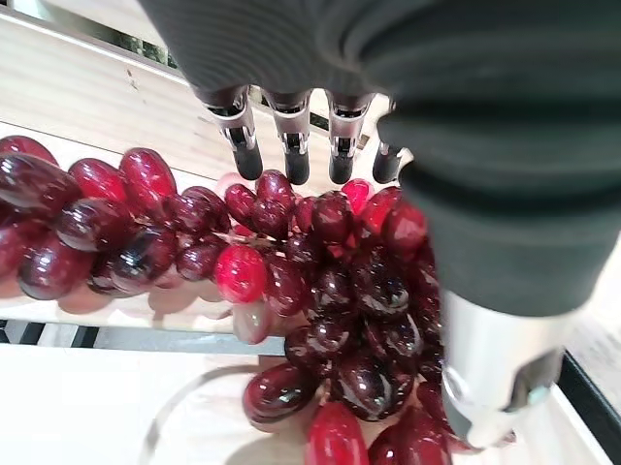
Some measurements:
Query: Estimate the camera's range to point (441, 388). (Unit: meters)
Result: 0.122 meters
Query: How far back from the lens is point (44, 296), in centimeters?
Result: 11.7 centimeters
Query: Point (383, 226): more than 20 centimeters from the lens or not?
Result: No
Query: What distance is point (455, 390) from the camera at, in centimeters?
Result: 7.2 centimeters
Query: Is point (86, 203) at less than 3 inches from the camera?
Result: No
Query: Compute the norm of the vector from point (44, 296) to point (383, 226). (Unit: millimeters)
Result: 139 millimeters
